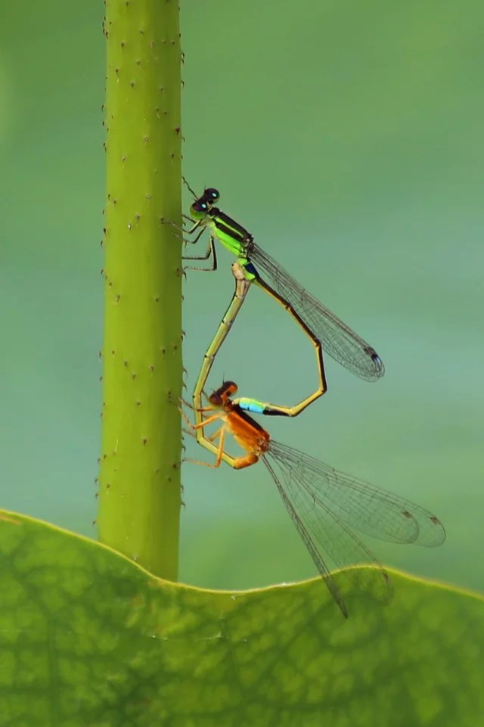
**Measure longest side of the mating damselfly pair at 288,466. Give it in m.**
It measures roughly 0.037 m.

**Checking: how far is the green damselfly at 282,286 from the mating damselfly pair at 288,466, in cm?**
Somewhere around 1.5 cm.

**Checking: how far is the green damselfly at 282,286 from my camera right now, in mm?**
The depth is 111 mm.

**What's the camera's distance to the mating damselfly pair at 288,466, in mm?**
Close to 112 mm.

